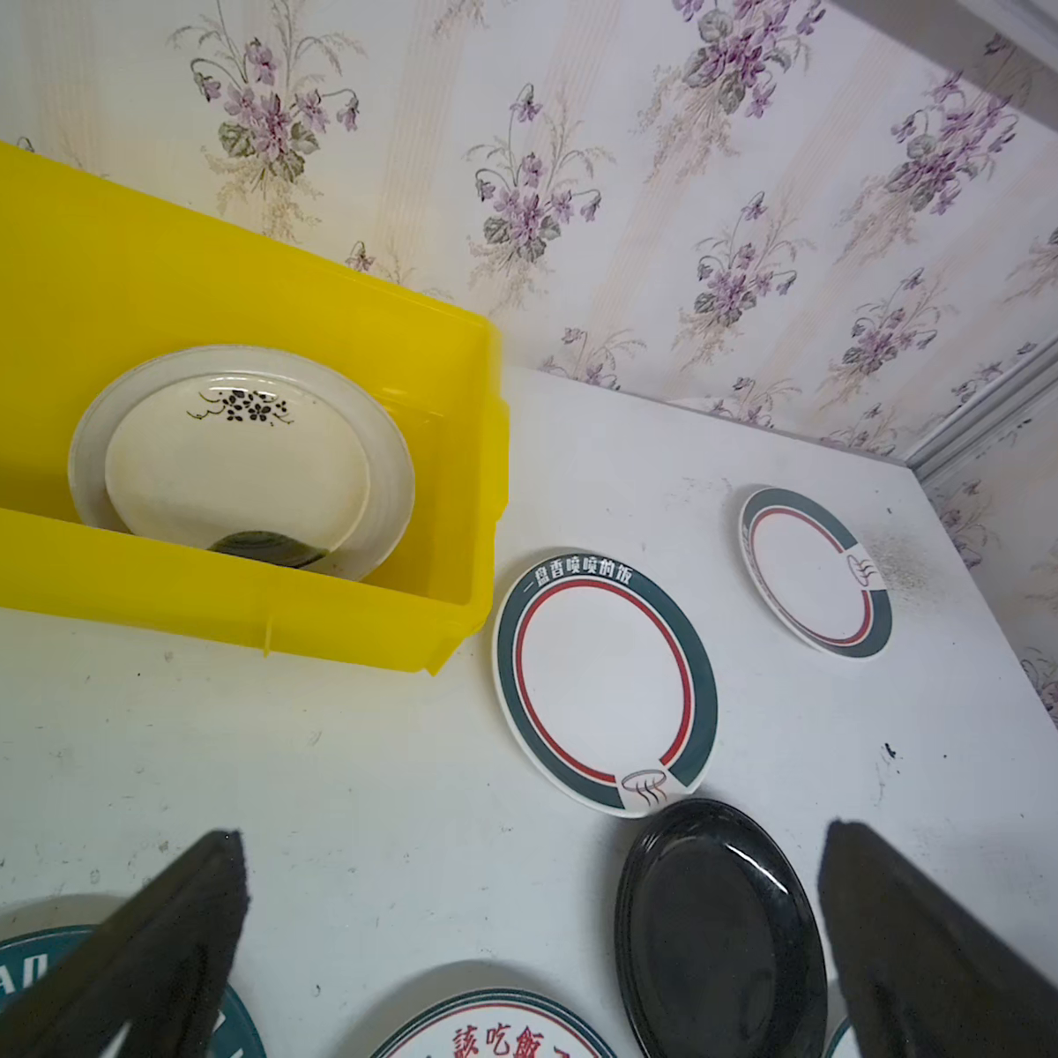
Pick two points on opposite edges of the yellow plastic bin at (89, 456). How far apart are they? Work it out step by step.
Physical span ≈ 24.7 cm
Endpoints: (64, 615), (133, 191)
Span in the image = √((133 − 64)² + (615 − 191)²) = 430 px
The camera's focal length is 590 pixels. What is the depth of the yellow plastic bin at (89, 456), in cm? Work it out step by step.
Distance = focal length × physical span / span in the image = 590 × 24.7 / 430 = 33.9 cm
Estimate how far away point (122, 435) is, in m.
0.361
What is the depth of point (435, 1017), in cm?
28.0
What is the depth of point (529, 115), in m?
0.477
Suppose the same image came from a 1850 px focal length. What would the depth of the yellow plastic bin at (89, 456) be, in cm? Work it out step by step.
Distance = focal length × physical span / span in the image = 1850 × 24.7 / 430 = 106.3 cm
